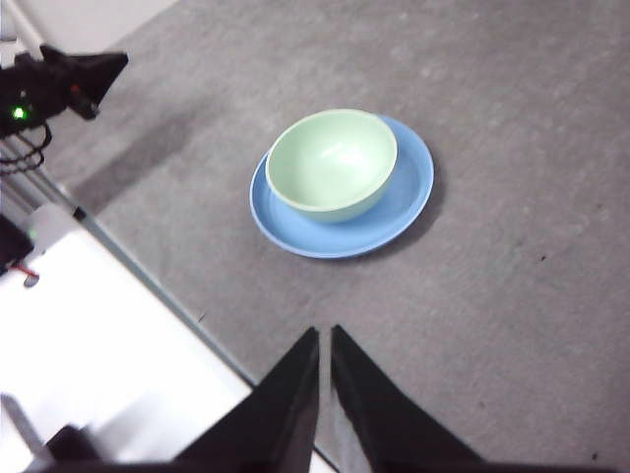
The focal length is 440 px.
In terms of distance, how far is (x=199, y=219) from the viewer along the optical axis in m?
0.515

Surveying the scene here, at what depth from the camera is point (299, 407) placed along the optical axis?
84 mm

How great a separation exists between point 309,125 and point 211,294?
8.22 inches

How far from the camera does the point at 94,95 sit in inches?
20.26

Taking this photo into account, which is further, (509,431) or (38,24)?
(38,24)

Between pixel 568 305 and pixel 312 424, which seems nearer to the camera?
pixel 312 424

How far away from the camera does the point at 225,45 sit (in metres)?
0.710

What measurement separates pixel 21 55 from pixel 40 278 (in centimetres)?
24.0

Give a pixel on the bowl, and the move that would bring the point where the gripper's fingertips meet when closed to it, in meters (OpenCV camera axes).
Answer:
(333, 165), offset (0.011, -0.109, 0.377)

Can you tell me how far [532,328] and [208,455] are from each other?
36.7 cm

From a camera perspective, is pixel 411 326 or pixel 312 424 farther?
pixel 411 326

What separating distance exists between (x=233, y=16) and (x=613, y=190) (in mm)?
632

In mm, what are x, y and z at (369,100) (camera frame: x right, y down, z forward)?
(61, -175, 576)

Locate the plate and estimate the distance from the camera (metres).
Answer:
(408, 192), 0.470 metres

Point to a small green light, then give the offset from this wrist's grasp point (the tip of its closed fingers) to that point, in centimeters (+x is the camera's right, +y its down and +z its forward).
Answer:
(18,112), offset (-31.0, -15.4, 32.7)

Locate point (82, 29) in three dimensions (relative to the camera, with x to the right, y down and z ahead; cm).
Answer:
(-71.6, -61.3, 132.4)

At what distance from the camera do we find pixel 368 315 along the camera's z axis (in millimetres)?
408

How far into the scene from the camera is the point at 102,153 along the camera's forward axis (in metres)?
0.615

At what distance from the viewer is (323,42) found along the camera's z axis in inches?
26.15

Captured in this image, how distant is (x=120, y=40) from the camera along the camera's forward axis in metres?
0.779
